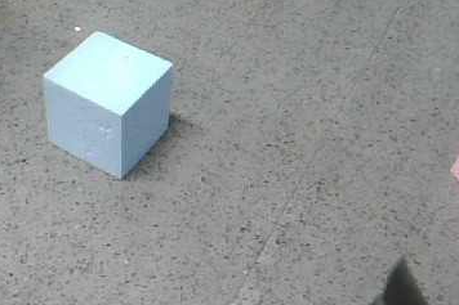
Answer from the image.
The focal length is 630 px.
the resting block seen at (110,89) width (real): 8.9 centimetres
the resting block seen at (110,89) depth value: 38.4 centimetres
